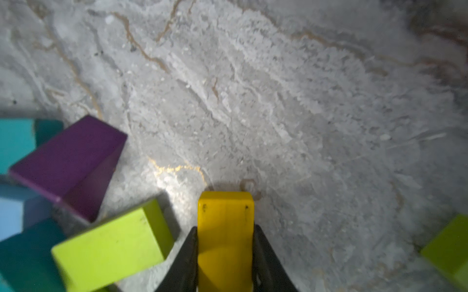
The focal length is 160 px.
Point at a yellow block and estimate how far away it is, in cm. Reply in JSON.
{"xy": [225, 209], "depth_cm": 8.1}
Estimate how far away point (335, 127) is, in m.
0.092
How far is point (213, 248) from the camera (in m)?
0.082
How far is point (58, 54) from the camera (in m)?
0.096
